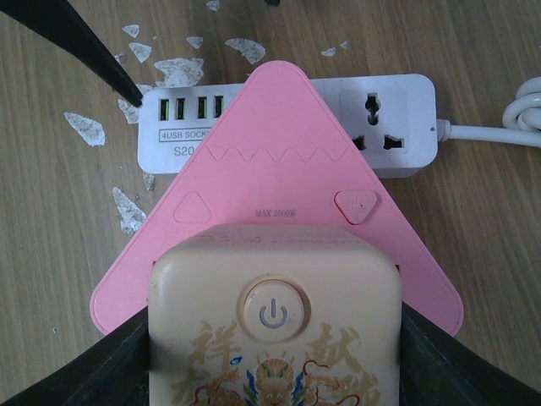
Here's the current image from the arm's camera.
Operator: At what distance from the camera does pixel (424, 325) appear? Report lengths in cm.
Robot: 7.5 cm
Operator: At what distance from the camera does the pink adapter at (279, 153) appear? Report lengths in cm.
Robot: 13.3 cm
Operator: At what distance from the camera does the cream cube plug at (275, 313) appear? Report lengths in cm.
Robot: 7.0 cm
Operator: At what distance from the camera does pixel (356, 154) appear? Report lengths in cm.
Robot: 13.2 cm
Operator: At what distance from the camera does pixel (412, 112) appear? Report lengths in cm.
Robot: 16.6 cm
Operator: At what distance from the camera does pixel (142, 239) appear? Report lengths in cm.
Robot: 13.2 cm
